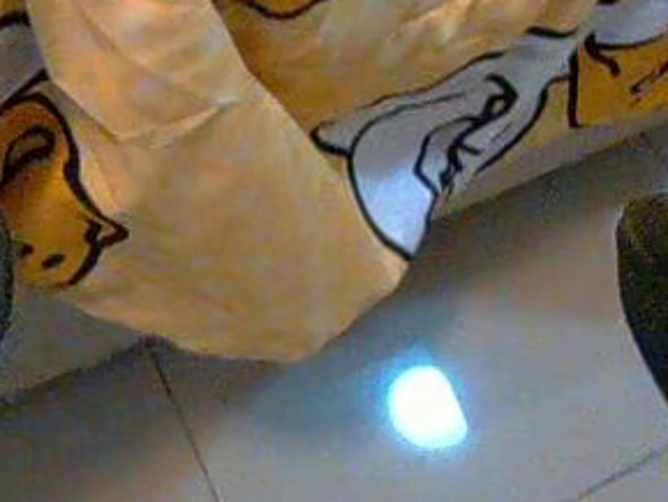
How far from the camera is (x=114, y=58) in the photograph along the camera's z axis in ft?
0.988

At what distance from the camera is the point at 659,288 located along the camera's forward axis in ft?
0.330

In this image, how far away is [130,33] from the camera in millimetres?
292

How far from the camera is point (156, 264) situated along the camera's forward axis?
1.315 ft

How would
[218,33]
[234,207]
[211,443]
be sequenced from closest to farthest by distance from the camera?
[218,33], [234,207], [211,443]

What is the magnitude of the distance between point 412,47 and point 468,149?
123mm

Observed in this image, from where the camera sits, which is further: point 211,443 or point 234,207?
point 211,443

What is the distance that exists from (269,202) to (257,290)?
65 millimetres

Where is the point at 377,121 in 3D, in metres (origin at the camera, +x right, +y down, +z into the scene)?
(0.022, -0.068, 0.489)

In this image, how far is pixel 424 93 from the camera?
48.0cm

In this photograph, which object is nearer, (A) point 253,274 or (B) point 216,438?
(A) point 253,274

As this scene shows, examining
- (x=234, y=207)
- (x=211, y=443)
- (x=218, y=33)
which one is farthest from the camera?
(x=211, y=443)

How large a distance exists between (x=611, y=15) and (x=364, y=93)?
0.179 m

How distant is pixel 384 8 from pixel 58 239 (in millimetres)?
169

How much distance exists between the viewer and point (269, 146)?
35.6 centimetres

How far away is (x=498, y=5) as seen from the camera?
438 millimetres

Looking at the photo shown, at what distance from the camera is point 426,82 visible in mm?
470

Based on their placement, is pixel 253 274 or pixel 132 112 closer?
pixel 132 112

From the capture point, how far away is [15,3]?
28.5 centimetres

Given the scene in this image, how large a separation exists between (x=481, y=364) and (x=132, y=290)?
48.7cm

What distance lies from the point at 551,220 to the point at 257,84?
0.601 metres

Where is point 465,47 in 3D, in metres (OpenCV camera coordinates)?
(0.063, -0.098, 0.452)

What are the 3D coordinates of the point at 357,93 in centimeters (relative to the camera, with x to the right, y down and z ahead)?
(1.1, -7.6, 45.1)
